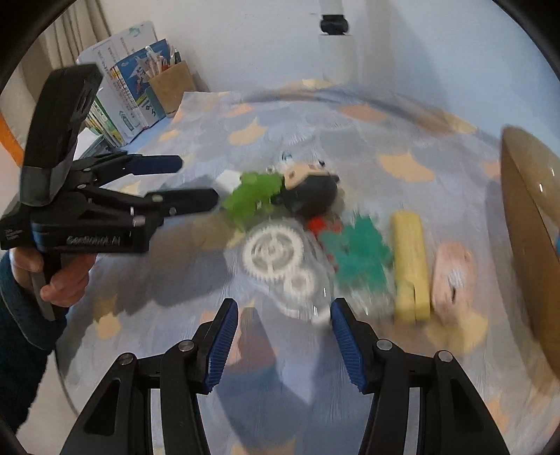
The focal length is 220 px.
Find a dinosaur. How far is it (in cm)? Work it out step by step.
Location: (252, 199)
Edges: (227, 213), (281, 174)
Size in the image = sqrt((281 - 227)**2 + (213 - 174)**2) = 67 px
True size ~ 4.6 cm
Depth = focal length * true size / size in the image = 220 * 4.6 / 67 = 15.1 cm
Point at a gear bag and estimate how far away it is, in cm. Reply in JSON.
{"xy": [280, 259], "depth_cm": 13.6}
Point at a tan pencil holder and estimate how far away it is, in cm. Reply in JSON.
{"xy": [172, 87], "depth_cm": 32.4}
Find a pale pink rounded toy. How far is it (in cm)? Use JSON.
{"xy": [453, 269], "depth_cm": 10.7}
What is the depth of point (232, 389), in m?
0.106
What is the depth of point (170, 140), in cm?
30.2
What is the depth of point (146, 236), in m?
0.091
